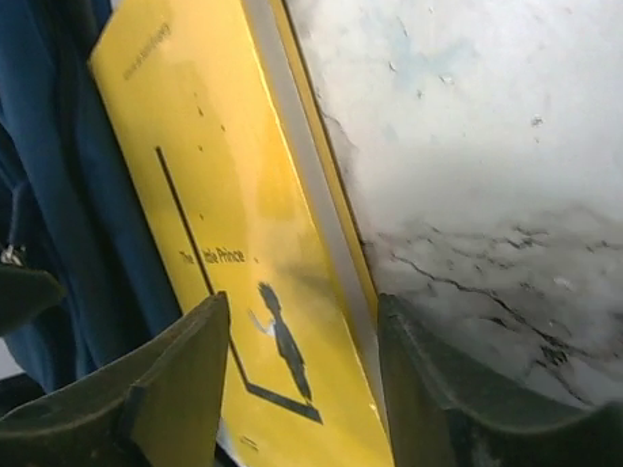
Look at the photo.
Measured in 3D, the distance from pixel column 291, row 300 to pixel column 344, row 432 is 4.6 cm.
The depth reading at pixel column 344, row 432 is 17.0 cm.
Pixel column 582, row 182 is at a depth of 9.3 cm.
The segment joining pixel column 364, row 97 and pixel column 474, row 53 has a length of 3.4 cm.
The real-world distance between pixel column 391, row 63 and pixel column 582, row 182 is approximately 5.0 cm.
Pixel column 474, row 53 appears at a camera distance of 10.2 cm.
